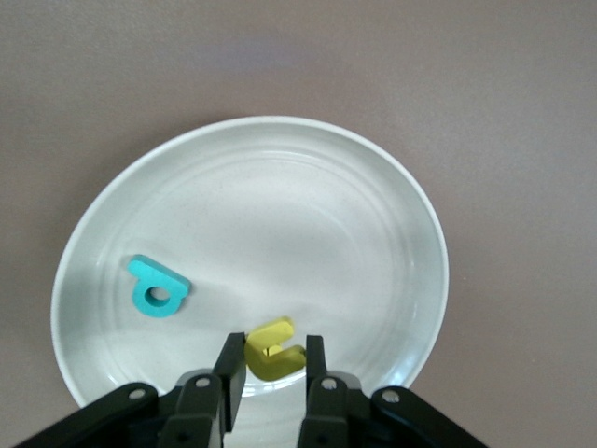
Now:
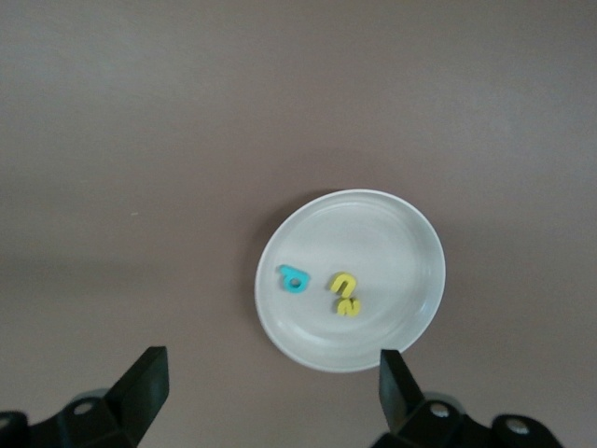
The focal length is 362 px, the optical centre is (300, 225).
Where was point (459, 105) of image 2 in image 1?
[526, 20]
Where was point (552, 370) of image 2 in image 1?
out of view
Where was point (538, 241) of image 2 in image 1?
[574, 283]
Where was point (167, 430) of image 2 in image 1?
out of view
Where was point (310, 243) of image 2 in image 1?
[204, 219]
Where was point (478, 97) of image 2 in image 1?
[559, 14]
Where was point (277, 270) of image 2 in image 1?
[123, 264]
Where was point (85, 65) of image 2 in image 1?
out of view
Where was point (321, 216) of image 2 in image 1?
[236, 167]
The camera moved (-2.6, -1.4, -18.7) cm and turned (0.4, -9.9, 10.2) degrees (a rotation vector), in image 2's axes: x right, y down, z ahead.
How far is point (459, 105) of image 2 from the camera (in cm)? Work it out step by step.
In image 1: (526, 20)
Lens distortion: small
Without the rotation = (526, 20) rotated by (-0.4, 9.9, -10.2) degrees = (575, -50)
Parallax in y = -50 − 105 = -155 px
Pixels from centre = -50 − 225 = -275 px
Depth = (focal length × move down − pixels from centre × move ahead) / parallax = (362 × (-1.4) − (-275) × (-18.7)) / (-155) = (-506.8 − 5142.5) / (-155) = -5649.3 / (-155) = 36.4 cm
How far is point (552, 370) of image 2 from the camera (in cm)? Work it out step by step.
In image 1: out of view, so can't triangulate
Estimated depth ≈ 45.2 cm
